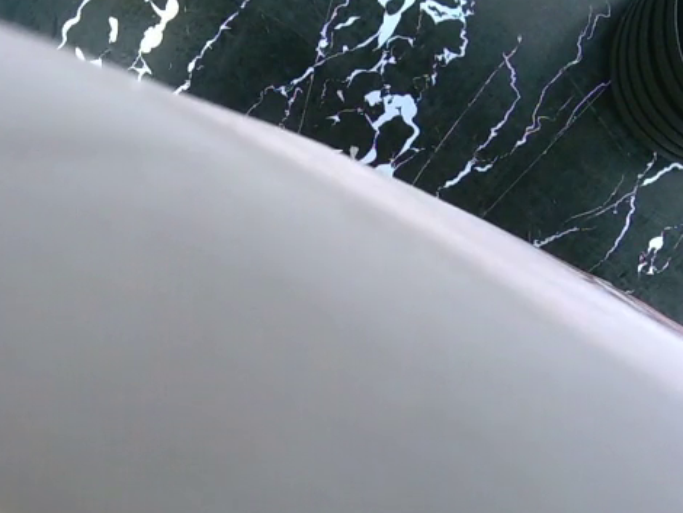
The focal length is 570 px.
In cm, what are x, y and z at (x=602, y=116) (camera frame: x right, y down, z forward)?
(11.9, -6.3, 26.2)

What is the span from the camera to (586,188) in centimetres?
26.6

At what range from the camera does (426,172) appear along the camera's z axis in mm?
272

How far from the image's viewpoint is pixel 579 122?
26.3 centimetres

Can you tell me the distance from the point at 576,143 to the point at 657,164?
0.126 ft

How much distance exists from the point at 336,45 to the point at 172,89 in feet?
0.269

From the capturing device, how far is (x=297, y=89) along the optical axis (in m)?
0.272

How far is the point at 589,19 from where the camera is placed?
0.257 metres

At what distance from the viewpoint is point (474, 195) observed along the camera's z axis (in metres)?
0.271

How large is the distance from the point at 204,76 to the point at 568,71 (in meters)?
0.169

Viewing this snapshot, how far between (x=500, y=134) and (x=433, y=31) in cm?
5.6

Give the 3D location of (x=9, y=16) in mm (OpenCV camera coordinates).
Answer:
(-162, -117, 280)

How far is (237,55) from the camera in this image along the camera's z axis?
0.895 feet

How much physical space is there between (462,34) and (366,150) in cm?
6.7

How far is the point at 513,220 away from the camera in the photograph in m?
0.271

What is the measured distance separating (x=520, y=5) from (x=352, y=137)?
0.311 feet

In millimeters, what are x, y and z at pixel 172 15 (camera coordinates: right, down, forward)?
(-80, -114, 273)

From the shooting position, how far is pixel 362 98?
10.64 inches
